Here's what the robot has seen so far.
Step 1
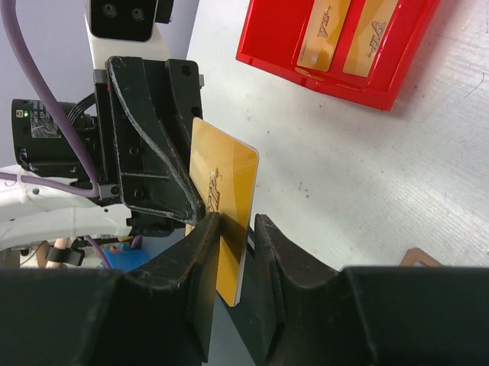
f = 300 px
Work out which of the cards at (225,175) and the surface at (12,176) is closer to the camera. the cards at (225,175)
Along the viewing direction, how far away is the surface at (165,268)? around 78 mm
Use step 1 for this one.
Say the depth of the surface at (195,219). around 153 mm
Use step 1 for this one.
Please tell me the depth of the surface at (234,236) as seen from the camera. around 136 mm
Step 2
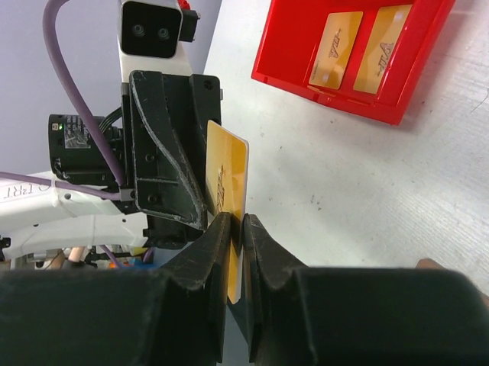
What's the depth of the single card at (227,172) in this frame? around 145 mm
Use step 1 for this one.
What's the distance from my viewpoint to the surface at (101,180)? around 220 mm
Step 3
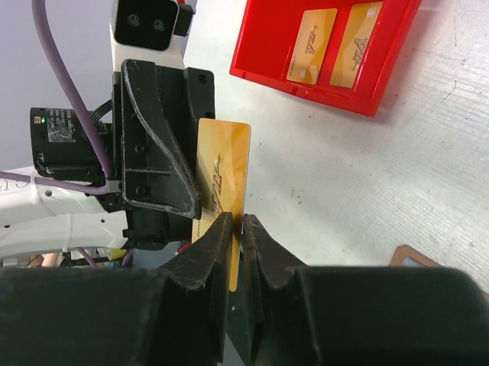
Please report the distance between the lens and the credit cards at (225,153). around 150 mm
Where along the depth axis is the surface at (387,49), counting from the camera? around 259 mm
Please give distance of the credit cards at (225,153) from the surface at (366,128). around 213 mm
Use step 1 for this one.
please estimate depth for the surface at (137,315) around 41 mm
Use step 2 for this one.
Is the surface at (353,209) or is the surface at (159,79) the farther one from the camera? the surface at (353,209)
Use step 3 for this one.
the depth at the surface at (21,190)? around 315 mm
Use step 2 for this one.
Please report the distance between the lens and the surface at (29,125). around 630 mm
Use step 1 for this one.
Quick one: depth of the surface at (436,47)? around 246 mm
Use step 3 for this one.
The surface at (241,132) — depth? around 142 mm
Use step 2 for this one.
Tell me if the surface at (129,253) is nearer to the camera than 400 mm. no
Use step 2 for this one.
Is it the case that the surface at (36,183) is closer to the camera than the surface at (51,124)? no
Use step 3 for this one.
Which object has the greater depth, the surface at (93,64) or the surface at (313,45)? the surface at (93,64)
